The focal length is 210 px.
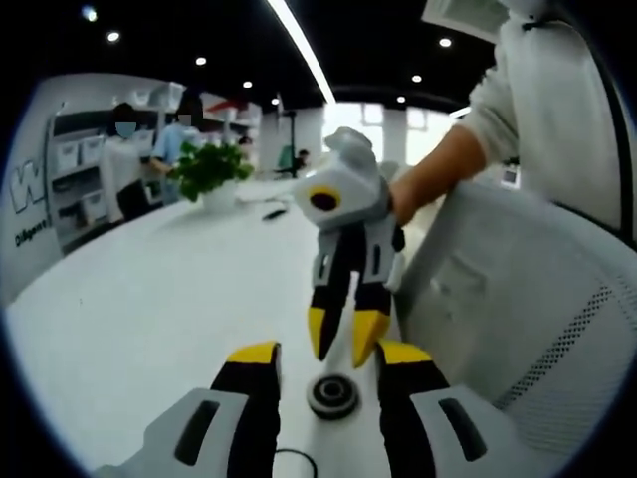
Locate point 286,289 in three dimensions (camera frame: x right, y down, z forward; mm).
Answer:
(-57, 66, 310)

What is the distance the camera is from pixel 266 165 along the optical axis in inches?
187.50

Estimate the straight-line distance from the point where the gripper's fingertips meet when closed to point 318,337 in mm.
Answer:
61

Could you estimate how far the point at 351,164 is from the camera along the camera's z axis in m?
0.16

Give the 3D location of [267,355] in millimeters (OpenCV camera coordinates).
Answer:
(-28, 53, 91)

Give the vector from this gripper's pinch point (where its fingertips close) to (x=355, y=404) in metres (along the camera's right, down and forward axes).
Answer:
(0.023, 0.076, 0.025)

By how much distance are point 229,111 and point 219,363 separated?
3.83 m

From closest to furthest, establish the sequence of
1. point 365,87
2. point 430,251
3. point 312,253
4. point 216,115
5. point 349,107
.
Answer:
point 430,251 → point 312,253 → point 216,115 → point 365,87 → point 349,107

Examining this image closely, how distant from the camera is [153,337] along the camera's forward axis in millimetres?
186

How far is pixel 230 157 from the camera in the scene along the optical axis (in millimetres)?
692

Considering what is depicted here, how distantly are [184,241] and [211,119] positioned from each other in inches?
126.03

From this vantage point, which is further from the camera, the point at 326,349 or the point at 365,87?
the point at 365,87

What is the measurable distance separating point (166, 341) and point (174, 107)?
2.86m

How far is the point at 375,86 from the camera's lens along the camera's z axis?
3539 millimetres

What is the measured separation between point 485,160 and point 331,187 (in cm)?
27.7

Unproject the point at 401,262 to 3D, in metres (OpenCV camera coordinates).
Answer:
(0.063, 0.014, 0.164)

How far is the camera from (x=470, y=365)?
0.14 metres

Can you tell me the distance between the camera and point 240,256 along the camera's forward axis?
0.41 metres

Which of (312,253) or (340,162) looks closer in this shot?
(340,162)

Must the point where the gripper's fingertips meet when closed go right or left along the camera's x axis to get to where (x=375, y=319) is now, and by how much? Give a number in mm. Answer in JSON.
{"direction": "right", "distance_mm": 35}

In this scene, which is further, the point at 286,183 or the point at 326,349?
the point at 286,183

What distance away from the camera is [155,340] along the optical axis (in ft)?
0.60

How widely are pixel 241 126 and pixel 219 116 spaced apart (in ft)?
2.69

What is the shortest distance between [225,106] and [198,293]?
434.2cm

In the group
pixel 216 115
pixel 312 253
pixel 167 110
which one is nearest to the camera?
pixel 312 253

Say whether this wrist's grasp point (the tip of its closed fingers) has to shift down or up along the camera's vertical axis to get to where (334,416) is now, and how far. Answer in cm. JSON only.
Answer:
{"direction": "down", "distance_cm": 7.8}

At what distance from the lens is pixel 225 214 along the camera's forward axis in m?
0.74
